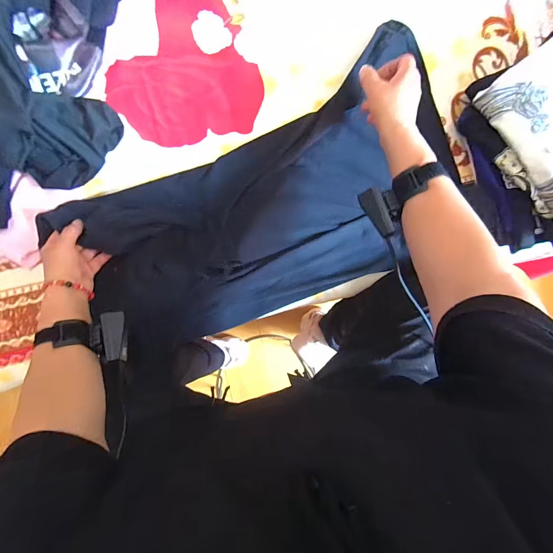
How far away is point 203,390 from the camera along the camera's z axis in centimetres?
91.4

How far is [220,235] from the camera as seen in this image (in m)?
0.474

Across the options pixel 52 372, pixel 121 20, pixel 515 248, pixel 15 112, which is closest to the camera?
pixel 52 372

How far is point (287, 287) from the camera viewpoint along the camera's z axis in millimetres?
521

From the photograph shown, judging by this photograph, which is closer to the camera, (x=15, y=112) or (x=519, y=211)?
(x=15, y=112)

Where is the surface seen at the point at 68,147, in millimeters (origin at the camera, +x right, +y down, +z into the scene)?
(-296, -183, 403)

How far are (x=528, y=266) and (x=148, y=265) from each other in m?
1.044

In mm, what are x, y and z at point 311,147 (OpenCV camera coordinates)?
(58, -219, 492)

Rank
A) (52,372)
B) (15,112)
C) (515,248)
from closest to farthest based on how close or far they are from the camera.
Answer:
1. (52,372)
2. (15,112)
3. (515,248)

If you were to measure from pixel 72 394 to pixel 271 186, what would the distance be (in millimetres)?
409

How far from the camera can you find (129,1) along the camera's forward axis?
0.460 meters

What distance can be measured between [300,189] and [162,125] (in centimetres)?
25.7

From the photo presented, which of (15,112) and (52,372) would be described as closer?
(52,372)

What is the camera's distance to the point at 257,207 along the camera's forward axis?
0.484 meters

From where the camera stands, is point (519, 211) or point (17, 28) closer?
point (17, 28)

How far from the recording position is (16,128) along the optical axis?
1.249 feet

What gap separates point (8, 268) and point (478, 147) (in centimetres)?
83.7

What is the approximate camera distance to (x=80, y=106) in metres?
0.412

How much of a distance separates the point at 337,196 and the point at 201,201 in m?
0.232

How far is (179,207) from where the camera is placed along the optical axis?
0.462 m

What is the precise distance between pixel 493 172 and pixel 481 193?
0.042 m

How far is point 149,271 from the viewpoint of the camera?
1.572 feet

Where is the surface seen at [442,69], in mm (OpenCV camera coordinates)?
(302, -377, 531)
